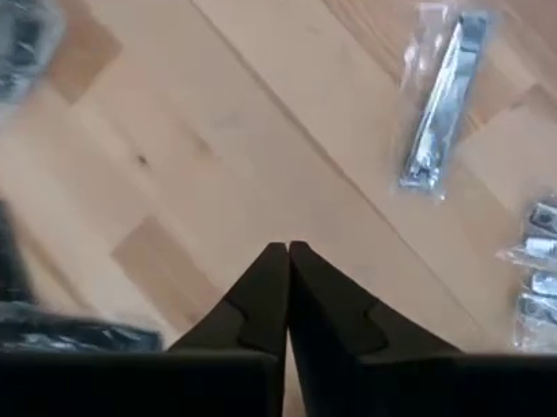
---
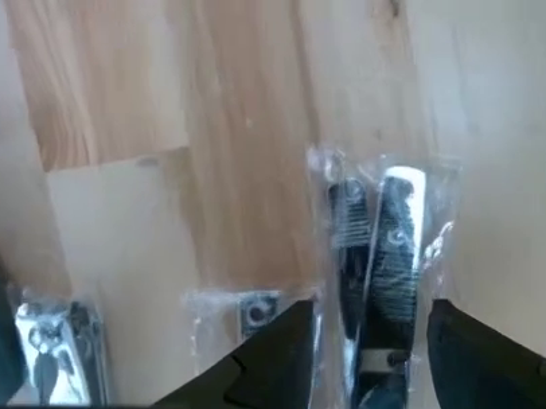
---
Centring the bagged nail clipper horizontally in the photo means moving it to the right.
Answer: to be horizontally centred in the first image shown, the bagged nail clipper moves left.
